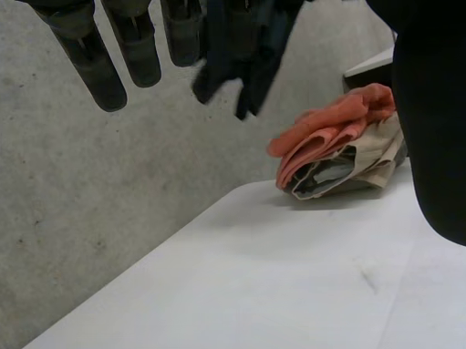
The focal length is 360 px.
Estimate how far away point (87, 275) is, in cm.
66.7
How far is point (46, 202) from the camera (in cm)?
62.7
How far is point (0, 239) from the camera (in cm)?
56.6
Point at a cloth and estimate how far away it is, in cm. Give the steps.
Location: (322, 131)
Endpoints: (282, 158), (387, 87)
Span in the image = √((387 - 282)² + (158 - 87)²) = 127 px
Physical span ≈ 22.3 cm
Distance from the camera = focal length · physical span / span in the image = 360 · 22.3 / 127 = 63.2 cm
